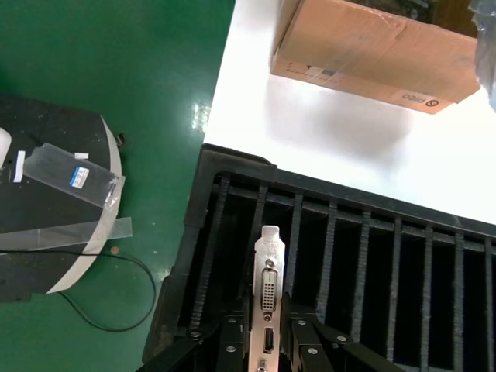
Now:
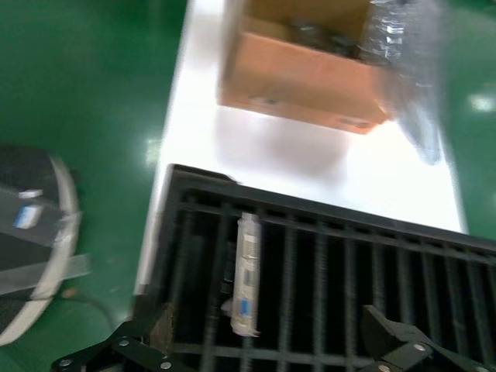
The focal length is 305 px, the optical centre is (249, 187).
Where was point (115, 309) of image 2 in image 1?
[156, 269]
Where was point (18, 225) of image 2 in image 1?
[74, 184]
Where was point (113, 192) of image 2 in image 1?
[159, 157]
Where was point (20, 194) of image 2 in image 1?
[76, 155]
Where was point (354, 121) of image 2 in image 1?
[423, 98]
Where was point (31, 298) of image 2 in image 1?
[83, 253]
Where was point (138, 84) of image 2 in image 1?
[188, 48]
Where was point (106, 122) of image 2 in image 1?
[155, 86]
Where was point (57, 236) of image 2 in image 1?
[107, 197]
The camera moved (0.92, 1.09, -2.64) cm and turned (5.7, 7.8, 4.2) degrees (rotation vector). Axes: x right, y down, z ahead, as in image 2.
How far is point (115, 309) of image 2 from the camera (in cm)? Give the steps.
Same point in image 1: (156, 269)
Lens distortion: small
Corrected for the turn = (156, 269) rotated by (-5.7, -7.8, -4.2) degrees = (112, 317)
Shift in y = 317 − 309 = 8 px, too small to triangulate
Depth ≈ 98.4 cm
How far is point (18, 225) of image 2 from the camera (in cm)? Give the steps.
Same point in image 1: (74, 184)
Lens distortion: small
Corrected for the turn = (74, 184) rotated by (-5.7, -7.8, -4.2) degrees = (14, 231)
Shift in y = 231 − 225 = 6 px, too small to triangulate
Depth ≈ 77.0 cm
